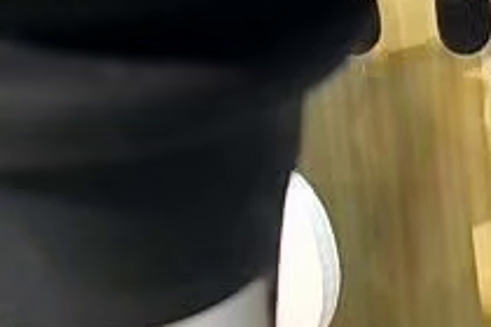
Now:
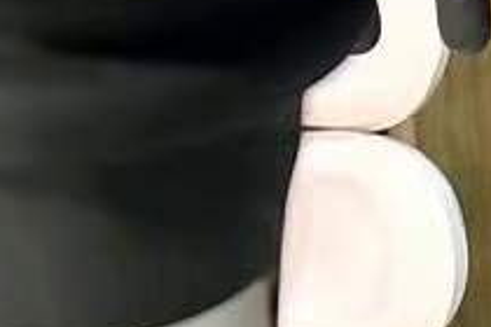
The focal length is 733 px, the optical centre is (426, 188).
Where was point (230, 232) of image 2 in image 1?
on the gripper
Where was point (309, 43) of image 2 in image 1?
on the gripper
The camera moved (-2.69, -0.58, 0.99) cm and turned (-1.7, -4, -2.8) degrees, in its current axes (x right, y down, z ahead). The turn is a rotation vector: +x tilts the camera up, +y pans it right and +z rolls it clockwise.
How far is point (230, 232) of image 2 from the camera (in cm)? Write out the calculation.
Match in image 1: it moves with the camera, so can't triangulate
Estimated depth: about 6.5 cm
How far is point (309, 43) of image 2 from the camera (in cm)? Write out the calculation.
Match in image 1: it moves with the camera, so can't triangulate
Estimated depth: about 6.1 cm
